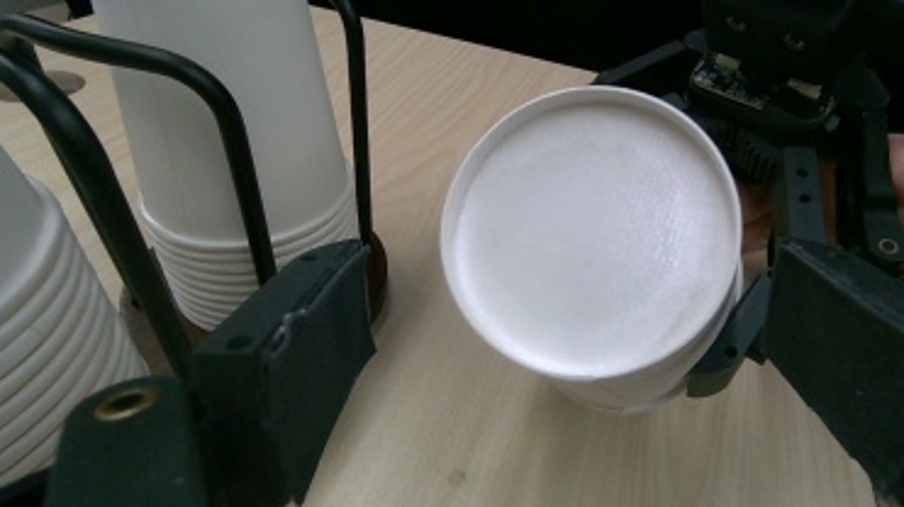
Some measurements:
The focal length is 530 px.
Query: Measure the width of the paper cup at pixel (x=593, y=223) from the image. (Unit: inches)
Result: 2.2
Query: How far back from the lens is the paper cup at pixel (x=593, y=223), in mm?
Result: 98
